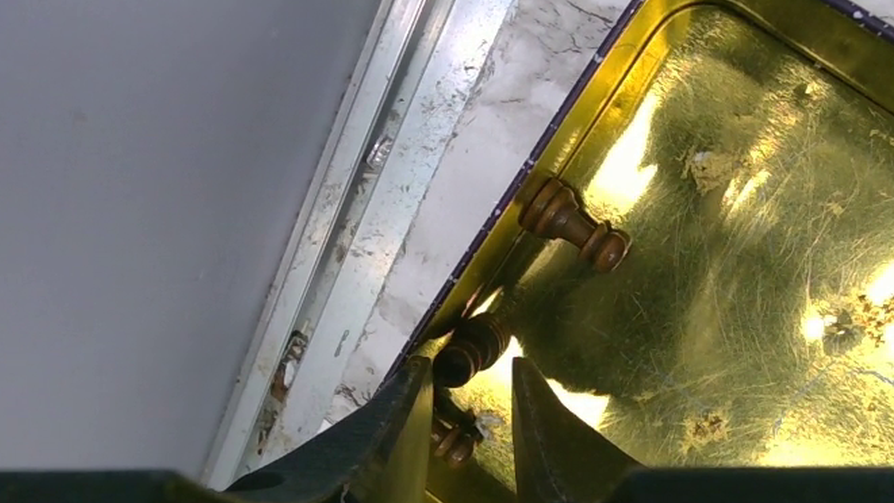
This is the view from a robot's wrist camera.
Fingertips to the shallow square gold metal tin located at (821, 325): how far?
~94 millimetres

